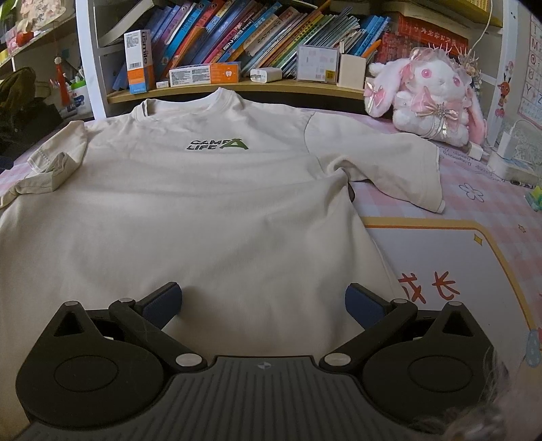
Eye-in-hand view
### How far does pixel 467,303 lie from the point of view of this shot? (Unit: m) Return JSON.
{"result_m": 0.137}

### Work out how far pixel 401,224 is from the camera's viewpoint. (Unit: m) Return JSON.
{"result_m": 0.199}

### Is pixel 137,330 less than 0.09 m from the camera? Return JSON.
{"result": true}

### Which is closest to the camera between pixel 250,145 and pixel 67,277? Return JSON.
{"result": "pixel 67,277"}

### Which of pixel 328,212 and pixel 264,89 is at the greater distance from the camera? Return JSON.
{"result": "pixel 264,89"}

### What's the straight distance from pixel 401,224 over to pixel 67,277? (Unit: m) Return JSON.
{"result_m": 0.279}

